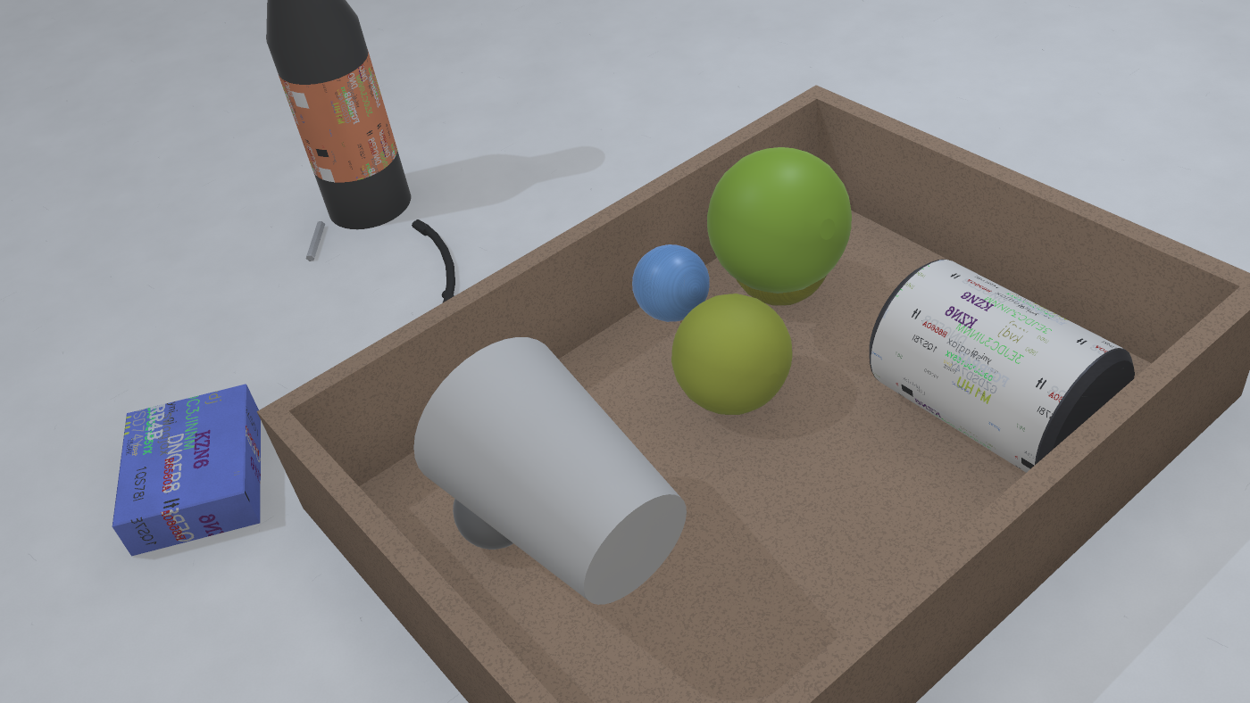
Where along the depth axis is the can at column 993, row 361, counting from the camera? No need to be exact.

55 cm

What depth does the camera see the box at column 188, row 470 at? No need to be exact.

62 cm

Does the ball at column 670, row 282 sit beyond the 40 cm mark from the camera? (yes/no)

yes

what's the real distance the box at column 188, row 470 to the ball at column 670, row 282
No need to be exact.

28 cm

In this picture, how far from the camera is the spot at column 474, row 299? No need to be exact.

62 cm

